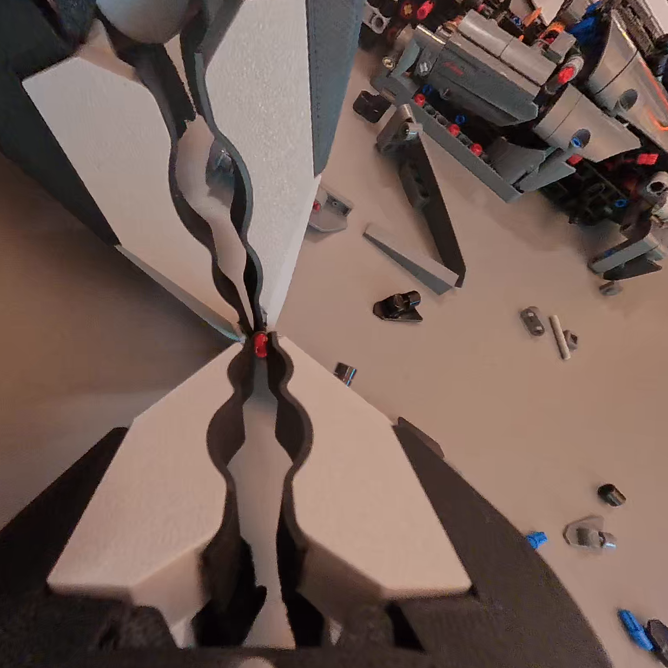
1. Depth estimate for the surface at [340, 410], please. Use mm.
around 99 millimeters
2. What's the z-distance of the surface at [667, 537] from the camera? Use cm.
around 23.8 centimeters
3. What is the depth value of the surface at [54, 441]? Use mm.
around 127 millimeters
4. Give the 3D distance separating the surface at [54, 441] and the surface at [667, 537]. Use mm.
around 285 millimeters
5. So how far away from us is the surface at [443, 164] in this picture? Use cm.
around 26.3 centimeters
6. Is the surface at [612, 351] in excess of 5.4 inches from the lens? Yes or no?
yes
